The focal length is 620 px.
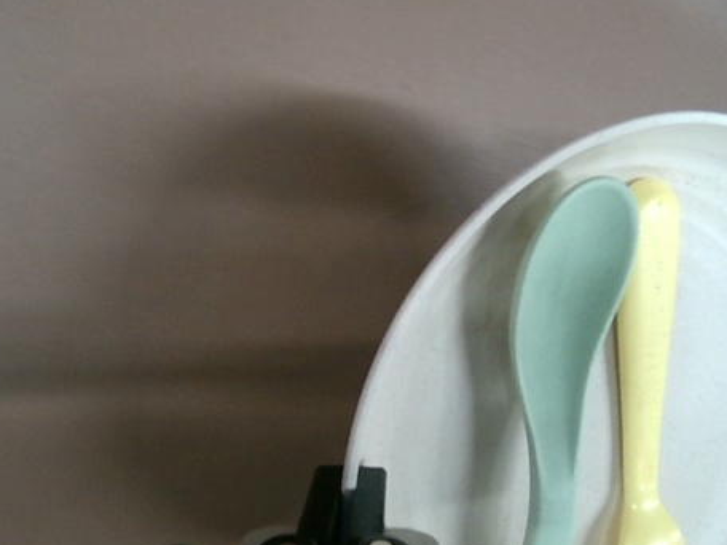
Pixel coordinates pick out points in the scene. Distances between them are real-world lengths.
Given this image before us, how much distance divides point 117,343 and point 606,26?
0.255 metres

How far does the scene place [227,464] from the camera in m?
0.266

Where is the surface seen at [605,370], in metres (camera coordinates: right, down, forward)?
(0.072, 0.029, 0.180)

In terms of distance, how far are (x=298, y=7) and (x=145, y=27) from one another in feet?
0.183

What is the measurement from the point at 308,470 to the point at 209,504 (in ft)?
0.147

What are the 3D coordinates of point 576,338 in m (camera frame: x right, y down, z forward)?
(0.056, 0.017, 0.159)

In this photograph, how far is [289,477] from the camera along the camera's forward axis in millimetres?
277

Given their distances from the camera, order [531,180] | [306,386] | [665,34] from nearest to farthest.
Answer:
[531,180]
[306,386]
[665,34]

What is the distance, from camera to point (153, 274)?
9.40 inches

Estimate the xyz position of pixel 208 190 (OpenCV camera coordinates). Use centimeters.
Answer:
(-5.9, -3.1, 23.9)

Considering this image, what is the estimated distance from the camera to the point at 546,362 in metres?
0.157

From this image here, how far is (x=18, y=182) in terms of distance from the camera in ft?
0.710

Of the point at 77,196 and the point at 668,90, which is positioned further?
the point at 668,90

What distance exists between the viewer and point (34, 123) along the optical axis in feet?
0.703

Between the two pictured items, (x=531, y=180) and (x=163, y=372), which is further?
(x=163, y=372)

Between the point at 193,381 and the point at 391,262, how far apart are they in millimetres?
97

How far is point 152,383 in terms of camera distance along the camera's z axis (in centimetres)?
24.7

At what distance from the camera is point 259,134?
0.241 m

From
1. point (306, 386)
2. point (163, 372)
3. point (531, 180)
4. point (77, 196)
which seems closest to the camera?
point (531, 180)

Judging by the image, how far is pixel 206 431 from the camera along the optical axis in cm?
25.9

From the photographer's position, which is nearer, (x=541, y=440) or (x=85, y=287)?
(x=541, y=440)

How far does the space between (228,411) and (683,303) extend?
7.06 inches

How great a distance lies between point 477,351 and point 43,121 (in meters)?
0.165
